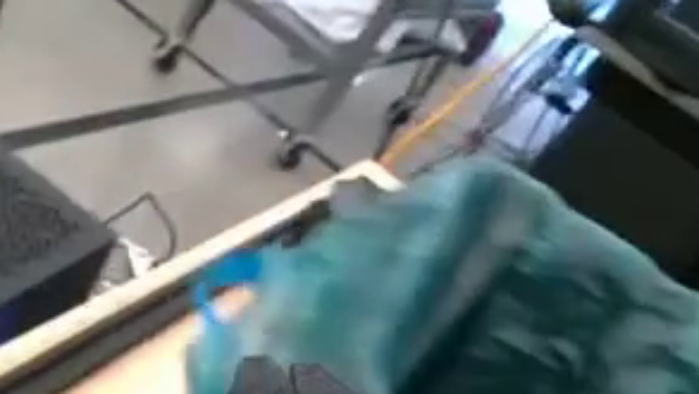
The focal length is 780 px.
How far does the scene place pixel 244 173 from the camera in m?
2.479

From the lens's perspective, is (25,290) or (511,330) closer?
(511,330)

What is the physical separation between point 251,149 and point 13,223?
186.8cm

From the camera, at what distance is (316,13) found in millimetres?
2674

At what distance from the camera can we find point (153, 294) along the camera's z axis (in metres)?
0.474

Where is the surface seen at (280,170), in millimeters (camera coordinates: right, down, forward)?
(-240, -86, 2624)

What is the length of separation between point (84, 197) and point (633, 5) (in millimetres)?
1360

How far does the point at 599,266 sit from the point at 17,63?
226.9cm

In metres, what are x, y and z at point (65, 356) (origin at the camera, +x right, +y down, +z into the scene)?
(-0.154, 0.086, 0.398)

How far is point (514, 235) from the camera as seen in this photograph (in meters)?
0.304

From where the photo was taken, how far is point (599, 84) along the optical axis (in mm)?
1043

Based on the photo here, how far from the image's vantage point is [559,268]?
12.02 inches

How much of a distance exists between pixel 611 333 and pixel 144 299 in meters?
0.276

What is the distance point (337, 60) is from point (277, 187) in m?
0.458

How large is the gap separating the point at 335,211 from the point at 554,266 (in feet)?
1.251

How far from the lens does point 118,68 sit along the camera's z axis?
2585 mm

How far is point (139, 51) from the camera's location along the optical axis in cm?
278.5

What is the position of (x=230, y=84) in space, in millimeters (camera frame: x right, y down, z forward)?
(-465, -428, 2981)

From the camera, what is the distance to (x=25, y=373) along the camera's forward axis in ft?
1.208
